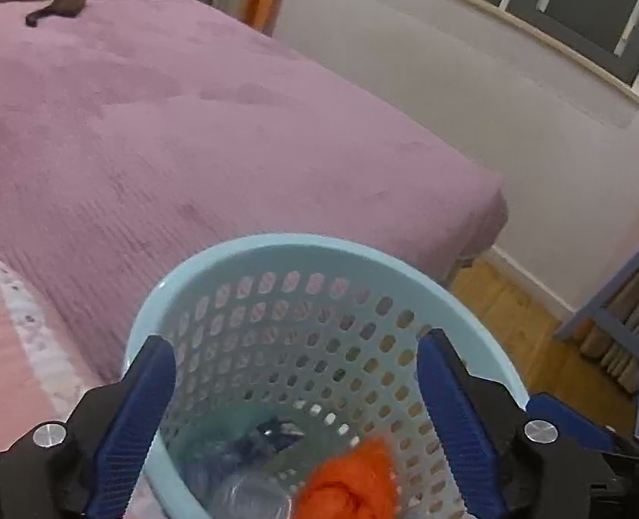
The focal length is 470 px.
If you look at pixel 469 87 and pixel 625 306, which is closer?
pixel 625 306

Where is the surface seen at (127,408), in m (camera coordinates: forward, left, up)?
(0.086, 0.039, -0.031)

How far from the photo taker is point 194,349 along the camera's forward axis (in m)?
0.31

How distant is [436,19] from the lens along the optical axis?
164.7 cm

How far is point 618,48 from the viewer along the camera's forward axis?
4.364ft

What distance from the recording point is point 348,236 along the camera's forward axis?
2.234ft

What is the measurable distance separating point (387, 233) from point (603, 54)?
1342 mm

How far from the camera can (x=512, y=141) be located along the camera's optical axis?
1637 mm

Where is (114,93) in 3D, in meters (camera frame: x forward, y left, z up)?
(0.766, 0.381, 0.306)

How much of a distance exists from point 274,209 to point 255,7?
6.017ft

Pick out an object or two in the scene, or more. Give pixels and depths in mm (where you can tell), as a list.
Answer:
- clear plastic bottle (249, 500)
- crumpled orange wad (347, 508): 274 mm
- blue wrapper (276, 432): 424 mm
- light blue perforated basket (464, 323): 345 mm
- purple bed (117, 119): 701 mm

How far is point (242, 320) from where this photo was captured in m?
0.35

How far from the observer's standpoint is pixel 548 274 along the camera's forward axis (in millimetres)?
1712

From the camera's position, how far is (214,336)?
0.33 meters

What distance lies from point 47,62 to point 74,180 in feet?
1.46

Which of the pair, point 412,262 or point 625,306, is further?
point 625,306

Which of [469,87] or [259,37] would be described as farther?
[469,87]

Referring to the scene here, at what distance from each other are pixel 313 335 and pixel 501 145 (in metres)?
1.54
